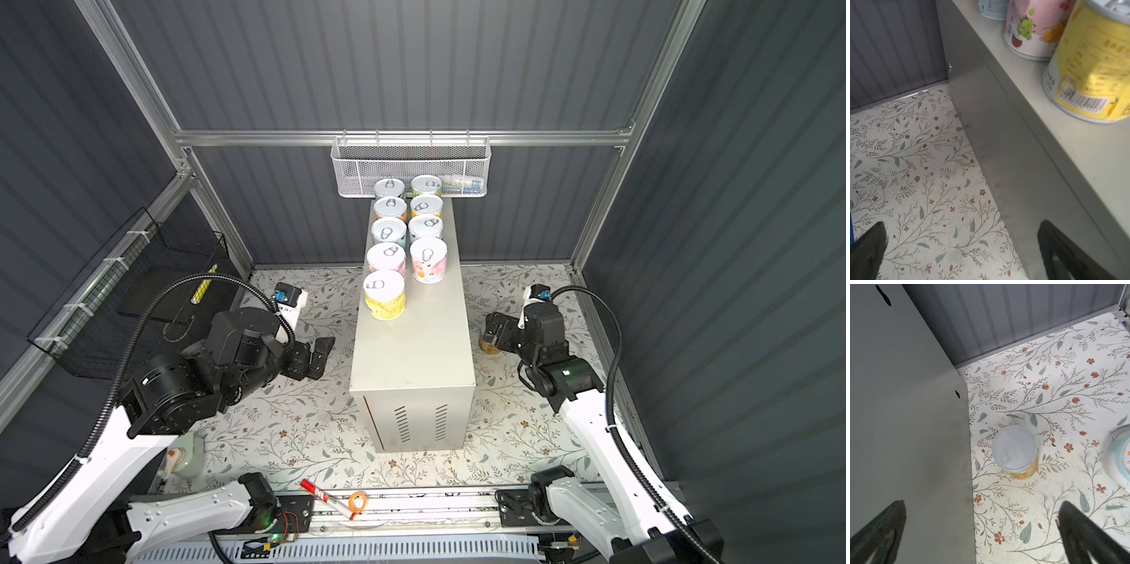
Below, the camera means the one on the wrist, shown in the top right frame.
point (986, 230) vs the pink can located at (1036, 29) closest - The pink can located at (1036, 29)
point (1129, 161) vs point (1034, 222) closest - Point (1129, 161)
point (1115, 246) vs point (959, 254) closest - Point (1115, 246)
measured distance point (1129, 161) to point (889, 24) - 23.6 inches
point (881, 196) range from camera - 16.0 inches
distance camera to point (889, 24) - 16.7 inches
